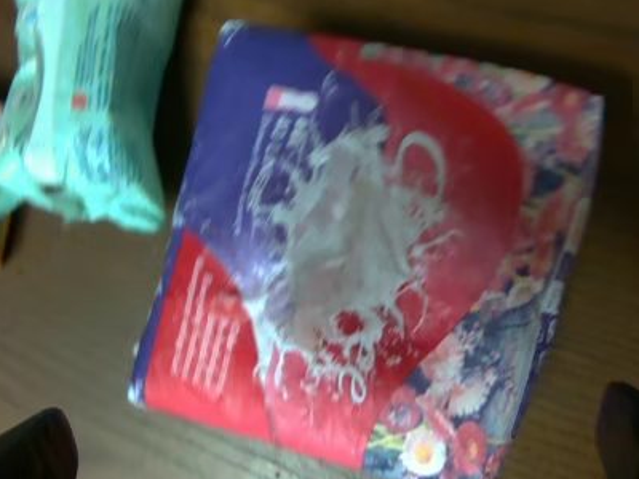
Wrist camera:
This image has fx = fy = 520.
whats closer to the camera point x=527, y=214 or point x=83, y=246 Out of point x=527, y=214 and point x=83, y=246, closest to the camera is point x=527, y=214.
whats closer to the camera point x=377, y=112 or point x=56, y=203 Out of point x=377, y=112 and point x=56, y=203, closest to the camera is point x=377, y=112.
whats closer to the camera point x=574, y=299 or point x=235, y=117 Out of point x=574, y=299 and point x=235, y=117, closest to the camera is point x=235, y=117.
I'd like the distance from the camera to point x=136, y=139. The estimated depth of point x=136, y=139 from the camera is 19.9 centimetres.
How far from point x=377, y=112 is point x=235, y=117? Point x=377, y=112 lies at a distance from point x=235, y=117 of about 4.4 centimetres.
